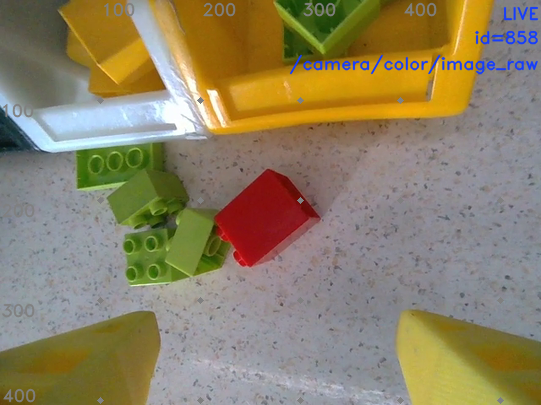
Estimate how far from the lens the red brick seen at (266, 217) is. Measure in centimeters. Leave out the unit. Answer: 16
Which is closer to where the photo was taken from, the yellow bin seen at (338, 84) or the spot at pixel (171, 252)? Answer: yellow bin seen at (338, 84)
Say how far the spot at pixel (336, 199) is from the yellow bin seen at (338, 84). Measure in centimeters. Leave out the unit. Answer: 6
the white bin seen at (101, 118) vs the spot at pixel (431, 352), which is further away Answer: white bin seen at (101, 118)
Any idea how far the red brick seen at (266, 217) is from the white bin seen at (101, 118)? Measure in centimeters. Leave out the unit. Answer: 11
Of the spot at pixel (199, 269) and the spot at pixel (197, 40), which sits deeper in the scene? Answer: spot at pixel (199, 269)
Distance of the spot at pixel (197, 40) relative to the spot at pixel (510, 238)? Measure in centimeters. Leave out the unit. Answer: 17
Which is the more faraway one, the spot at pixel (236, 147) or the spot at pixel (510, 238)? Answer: spot at pixel (236, 147)
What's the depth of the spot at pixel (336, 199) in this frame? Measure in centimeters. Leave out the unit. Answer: 18
